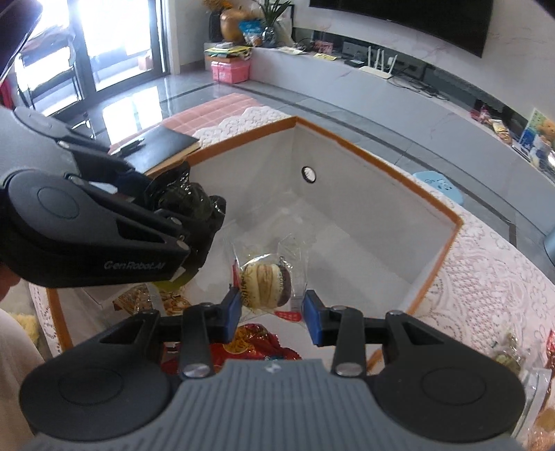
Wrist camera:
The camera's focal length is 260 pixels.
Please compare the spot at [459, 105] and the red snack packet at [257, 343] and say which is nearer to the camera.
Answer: The red snack packet at [257, 343].
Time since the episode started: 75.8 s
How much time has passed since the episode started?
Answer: 75.8 seconds
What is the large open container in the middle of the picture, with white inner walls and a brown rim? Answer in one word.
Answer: Box
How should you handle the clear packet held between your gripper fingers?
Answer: Hold it with a light, steady grip so the contents are not crushed and the wrapper does not tear.
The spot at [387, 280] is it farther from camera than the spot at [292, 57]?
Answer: No.
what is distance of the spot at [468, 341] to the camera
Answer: 22.6 cm.
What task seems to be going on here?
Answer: Small packaged items are being picked up from or placed into an open box by grippers.
